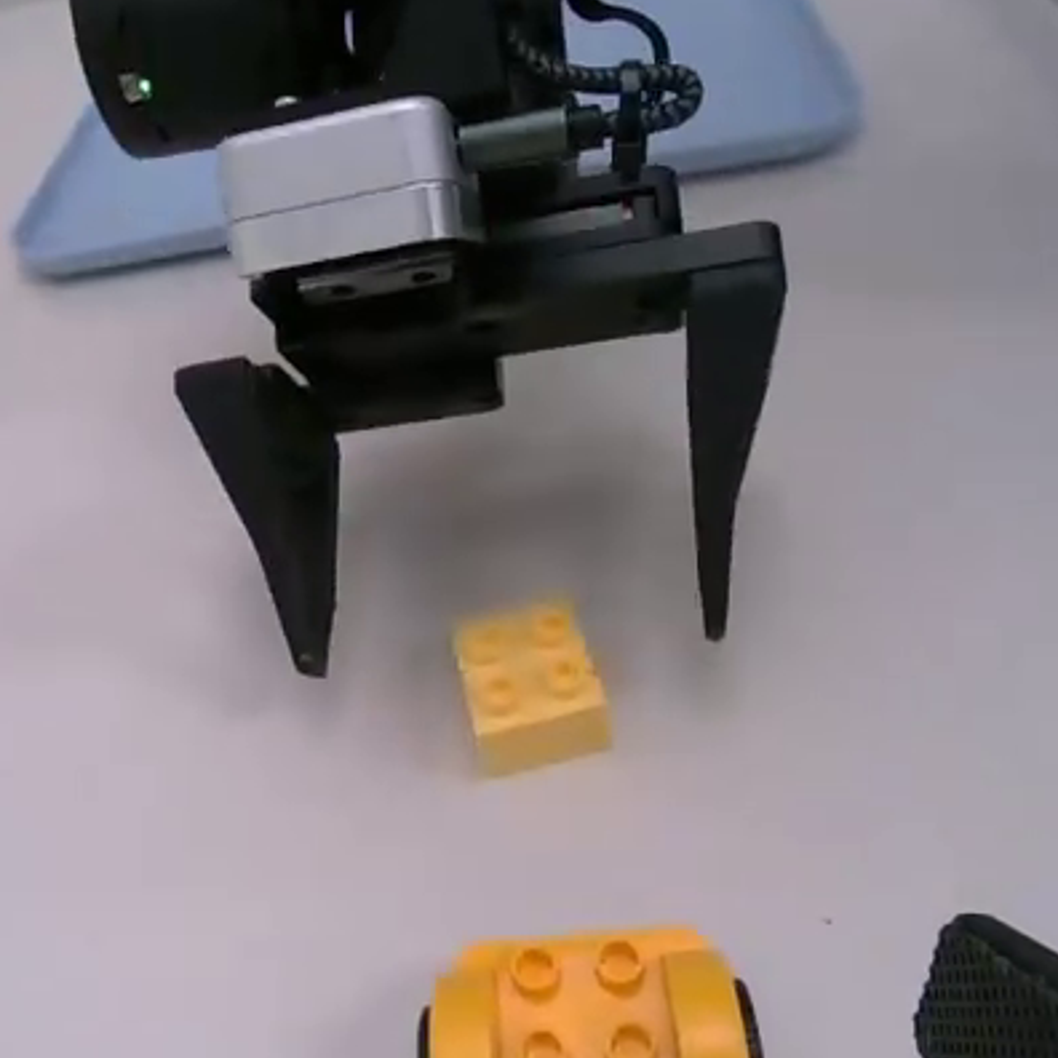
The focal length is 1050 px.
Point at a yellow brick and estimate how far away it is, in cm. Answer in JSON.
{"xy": [533, 685], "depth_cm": 25.1}
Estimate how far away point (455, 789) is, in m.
0.259
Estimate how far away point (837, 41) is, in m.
0.494
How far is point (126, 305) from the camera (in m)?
0.449
